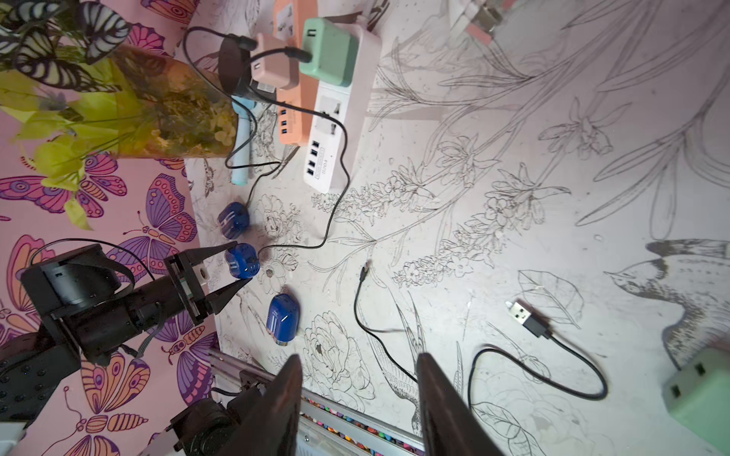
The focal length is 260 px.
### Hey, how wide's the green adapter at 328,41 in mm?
Around 49 millimeters across.

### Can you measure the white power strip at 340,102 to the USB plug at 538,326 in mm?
Best guess: 254 millimeters.

